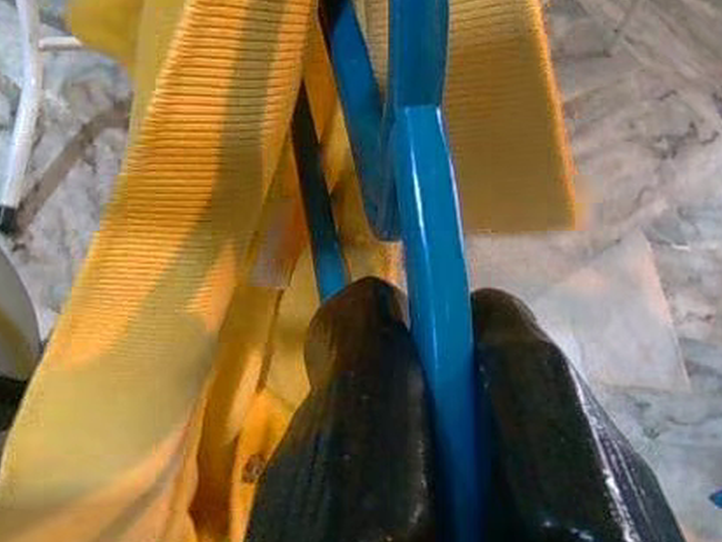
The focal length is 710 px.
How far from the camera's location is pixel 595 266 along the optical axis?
1206 millimetres

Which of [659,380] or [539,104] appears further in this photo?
[659,380]

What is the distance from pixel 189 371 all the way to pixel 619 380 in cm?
105.9

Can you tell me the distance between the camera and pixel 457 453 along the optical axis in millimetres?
69

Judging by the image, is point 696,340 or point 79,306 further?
point 696,340

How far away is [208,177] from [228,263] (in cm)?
1.8

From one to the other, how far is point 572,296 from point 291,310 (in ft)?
3.509

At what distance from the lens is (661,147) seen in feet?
4.758

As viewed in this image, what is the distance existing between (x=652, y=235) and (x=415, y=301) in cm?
133.4

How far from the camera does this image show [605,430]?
65 millimetres

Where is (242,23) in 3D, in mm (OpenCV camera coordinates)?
(-17, -36, 105)

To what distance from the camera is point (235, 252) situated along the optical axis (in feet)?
0.415

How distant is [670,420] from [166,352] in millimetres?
1100

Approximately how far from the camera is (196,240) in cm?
12.1

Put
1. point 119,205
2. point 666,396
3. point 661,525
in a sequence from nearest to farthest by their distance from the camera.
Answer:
point 661,525
point 119,205
point 666,396

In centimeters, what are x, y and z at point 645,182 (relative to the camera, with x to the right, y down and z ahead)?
(55.5, -17.2, 137.1)

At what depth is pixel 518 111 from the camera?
0.116 m

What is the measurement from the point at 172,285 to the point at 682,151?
1.538 m

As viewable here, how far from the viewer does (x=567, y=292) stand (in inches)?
45.43

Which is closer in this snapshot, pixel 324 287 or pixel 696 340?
pixel 324 287

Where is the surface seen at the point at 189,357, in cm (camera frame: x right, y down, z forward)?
(-3.2, 1.6, 13.3)

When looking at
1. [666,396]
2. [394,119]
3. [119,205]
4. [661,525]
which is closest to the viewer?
[661,525]

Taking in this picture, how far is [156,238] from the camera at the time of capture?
0.385ft
